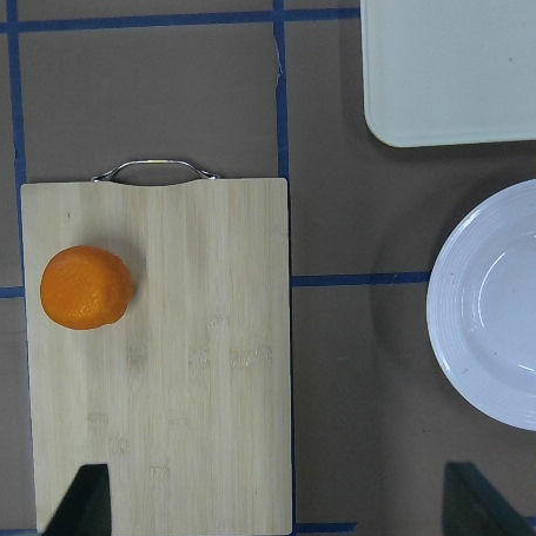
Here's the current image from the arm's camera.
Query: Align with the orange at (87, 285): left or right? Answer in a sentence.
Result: The lateral correction needed for the orange at (87, 285) is to the left.
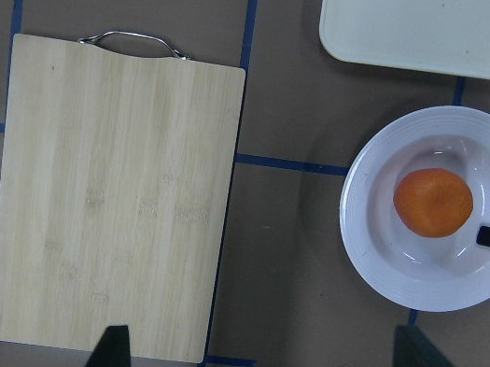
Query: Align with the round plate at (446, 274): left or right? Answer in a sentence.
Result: The lateral correction needed for the round plate at (446, 274) is to the right.
